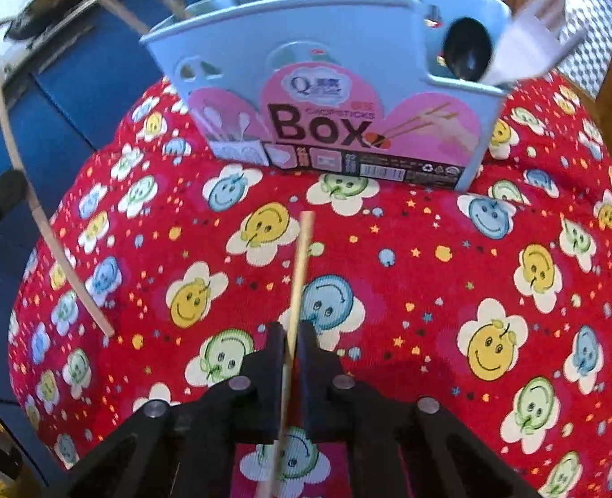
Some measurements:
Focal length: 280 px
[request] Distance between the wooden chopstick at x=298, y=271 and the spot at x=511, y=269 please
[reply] 11.4 centimetres
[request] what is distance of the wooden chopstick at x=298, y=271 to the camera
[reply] 13.4 centimetres
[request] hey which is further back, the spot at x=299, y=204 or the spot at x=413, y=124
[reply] The spot at x=299, y=204
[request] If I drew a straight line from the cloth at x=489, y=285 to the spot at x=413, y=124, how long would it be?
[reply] 8.7 centimetres
